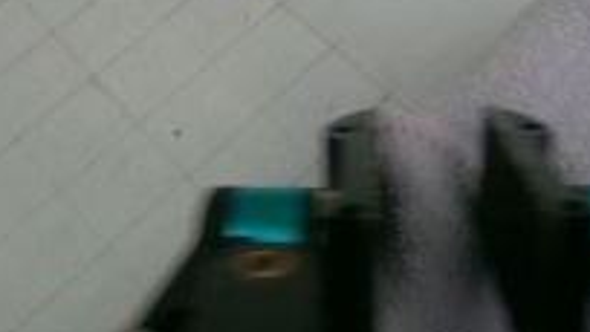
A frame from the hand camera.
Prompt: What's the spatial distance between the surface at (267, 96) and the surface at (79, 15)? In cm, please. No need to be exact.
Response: About 6 centimetres

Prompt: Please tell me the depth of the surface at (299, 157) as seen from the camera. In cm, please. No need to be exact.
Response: About 15 centimetres

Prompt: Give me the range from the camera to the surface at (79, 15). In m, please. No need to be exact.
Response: About 0.17 metres

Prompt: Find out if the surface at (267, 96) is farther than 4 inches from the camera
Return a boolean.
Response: True

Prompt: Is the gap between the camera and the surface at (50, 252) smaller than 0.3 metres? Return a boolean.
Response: True

